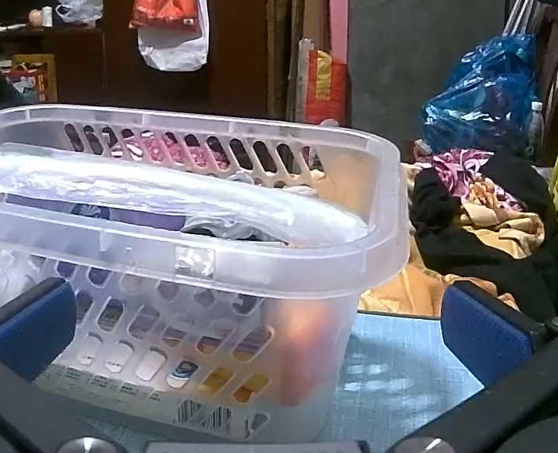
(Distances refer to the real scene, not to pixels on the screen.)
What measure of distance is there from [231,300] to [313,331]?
0.04 m

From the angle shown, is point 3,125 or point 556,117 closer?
point 3,125

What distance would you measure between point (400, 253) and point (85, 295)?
0.14 m

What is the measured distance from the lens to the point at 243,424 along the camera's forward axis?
0.872 ft

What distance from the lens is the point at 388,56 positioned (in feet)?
8.35

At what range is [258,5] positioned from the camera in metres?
2.27

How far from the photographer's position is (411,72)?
8.384 feet

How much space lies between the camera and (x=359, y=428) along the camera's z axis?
0.970 ft

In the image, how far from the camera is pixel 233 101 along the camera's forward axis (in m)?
2.45

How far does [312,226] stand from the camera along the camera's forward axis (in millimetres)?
282

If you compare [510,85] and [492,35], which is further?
[492,35]

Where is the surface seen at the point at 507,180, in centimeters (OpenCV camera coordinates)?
(47.7, -8.5, 113.3)

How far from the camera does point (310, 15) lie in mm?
2524

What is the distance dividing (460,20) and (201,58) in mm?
1198

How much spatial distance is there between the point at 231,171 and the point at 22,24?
276.0cm

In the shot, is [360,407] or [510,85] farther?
[510,85]

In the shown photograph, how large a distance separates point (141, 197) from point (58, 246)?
0.241 feet

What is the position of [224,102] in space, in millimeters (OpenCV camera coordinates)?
(-237, -537, 2461)

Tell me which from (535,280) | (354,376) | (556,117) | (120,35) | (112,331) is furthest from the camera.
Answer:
(120,35)

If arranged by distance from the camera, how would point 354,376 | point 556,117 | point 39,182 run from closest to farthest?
1. point 39,182
2. point 354,376
3. point 556,117

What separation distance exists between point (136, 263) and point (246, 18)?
2263 millimetres

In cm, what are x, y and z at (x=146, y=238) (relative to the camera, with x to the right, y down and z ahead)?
(-4.9, 0.5, 21.3)

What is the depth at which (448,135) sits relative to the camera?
1.45 m
